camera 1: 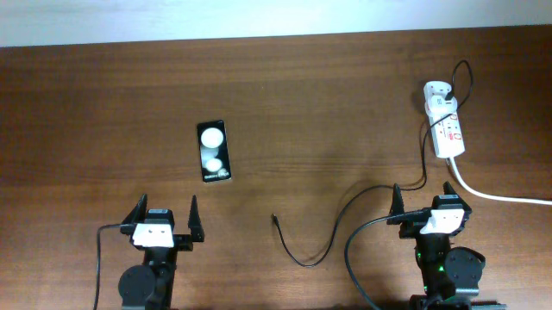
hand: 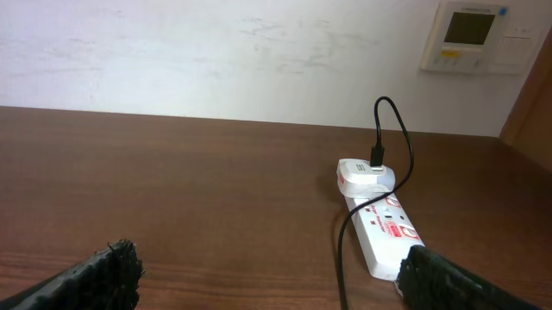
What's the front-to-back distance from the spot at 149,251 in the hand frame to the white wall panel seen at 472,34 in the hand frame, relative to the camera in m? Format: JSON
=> {"value_m": 0.235}
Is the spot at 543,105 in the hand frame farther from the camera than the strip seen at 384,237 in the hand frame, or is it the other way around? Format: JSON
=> {"value": "spot at 543,105 in the hand frame"}
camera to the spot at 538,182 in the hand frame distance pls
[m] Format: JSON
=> {"value_m": 0.481}
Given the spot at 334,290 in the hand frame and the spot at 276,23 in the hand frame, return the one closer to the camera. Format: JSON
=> {"value": "spot at 334,290 in the hand frame"}
